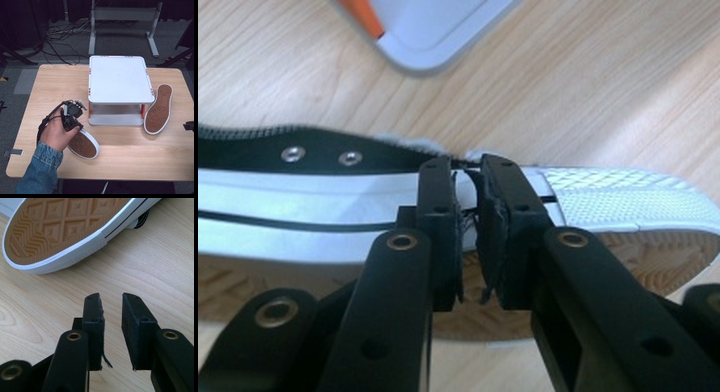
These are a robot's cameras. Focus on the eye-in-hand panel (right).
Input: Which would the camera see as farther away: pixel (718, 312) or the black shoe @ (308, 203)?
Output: The black shoe @ (308, 203)
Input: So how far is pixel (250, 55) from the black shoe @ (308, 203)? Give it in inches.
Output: About 4.4 in
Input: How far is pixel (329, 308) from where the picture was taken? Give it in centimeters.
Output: About 6.5 cm
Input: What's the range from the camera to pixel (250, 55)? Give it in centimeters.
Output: About 17.9 cm
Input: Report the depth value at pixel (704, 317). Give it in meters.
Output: About 0.062 m
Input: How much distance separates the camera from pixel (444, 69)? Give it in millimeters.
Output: About 187 mm
